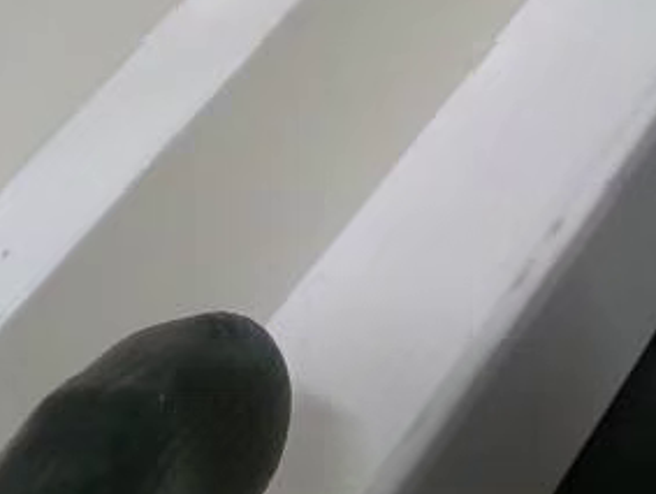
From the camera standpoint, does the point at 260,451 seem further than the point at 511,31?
No

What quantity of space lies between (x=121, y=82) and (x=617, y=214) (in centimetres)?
10.9

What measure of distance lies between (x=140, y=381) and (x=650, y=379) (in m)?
0.063

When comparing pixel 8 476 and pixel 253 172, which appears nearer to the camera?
pixel 8 476

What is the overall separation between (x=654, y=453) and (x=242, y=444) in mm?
51

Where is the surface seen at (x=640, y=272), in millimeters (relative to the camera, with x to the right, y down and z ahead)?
(36, 3, 106)

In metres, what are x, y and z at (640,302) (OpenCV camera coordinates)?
(0.037, 0.007, 0.109)

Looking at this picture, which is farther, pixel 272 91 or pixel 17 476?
pixel 272 91

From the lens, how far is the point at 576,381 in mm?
103

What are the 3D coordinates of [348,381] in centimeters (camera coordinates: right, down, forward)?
(0.2, 1.4, 9.9)

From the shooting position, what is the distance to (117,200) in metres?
0.121

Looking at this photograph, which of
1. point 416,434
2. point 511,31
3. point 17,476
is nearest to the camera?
point 17,476

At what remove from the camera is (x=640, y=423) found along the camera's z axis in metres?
0.108

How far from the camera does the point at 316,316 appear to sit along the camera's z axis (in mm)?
110

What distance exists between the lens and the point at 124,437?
0.230 ft

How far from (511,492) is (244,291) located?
46 mm

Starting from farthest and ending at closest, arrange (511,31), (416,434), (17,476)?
(511,31)
(416,434)
(17,476)

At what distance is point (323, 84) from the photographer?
130 millimetres

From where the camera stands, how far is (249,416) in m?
0.085

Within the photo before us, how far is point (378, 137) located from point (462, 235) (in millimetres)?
30

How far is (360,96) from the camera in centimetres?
13.1

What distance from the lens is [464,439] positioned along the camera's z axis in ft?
0.299
